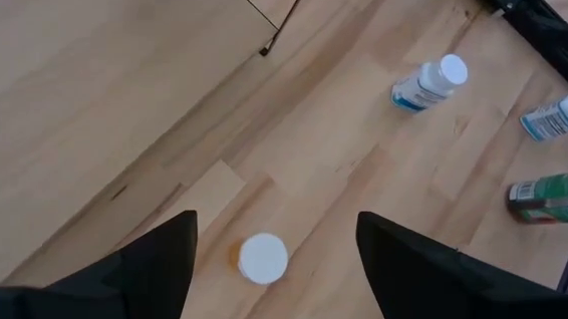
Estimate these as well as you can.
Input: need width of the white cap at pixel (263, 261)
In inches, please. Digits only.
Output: 1.8
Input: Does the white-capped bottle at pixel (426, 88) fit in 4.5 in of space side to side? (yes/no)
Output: yes
